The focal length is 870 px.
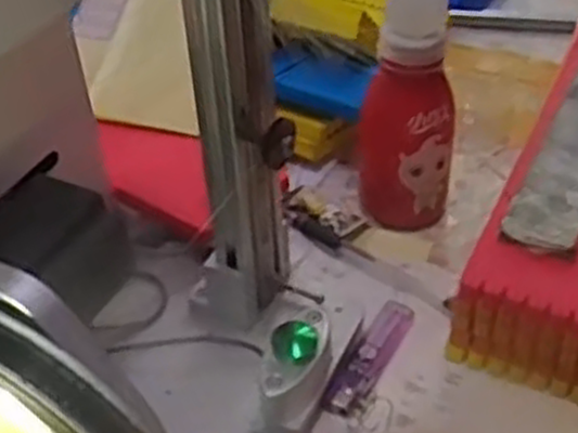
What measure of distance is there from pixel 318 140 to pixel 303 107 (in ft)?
0.082

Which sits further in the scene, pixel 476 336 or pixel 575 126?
pixel 575 126

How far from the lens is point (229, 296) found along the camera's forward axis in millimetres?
465

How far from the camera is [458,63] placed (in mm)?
716

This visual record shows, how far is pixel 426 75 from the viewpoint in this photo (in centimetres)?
50.6

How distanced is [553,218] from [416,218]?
0.110m

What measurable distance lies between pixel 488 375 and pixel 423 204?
0.124 m

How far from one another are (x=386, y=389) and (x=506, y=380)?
2.62 inches

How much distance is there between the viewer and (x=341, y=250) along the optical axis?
1.774ft

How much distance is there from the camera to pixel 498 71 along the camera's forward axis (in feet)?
2.276

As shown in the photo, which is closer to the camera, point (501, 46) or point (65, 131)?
point (65, 131)

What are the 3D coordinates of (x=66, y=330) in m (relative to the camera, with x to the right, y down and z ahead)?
(-0.063, 0.032, 0.249)

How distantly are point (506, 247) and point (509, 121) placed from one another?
0.201 meters

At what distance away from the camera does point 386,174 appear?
1.798ft

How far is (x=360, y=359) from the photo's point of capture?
1.562 ft

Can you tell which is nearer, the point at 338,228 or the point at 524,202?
the point at 524,202

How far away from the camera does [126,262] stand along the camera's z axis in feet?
1.399

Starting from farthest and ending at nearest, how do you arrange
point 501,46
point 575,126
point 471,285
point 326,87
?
point 501,46 > point 326,87 > point 575,126 > point 471,285

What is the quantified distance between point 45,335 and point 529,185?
0.328m

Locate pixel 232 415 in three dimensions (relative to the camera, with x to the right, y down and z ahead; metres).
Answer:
(-0.028, 0.099, 0.441)

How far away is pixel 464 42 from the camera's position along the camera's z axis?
73.3 centimetres

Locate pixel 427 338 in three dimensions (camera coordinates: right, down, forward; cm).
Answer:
(7.9, 6.9, 49.8)

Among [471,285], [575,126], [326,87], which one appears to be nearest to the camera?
[471,285]
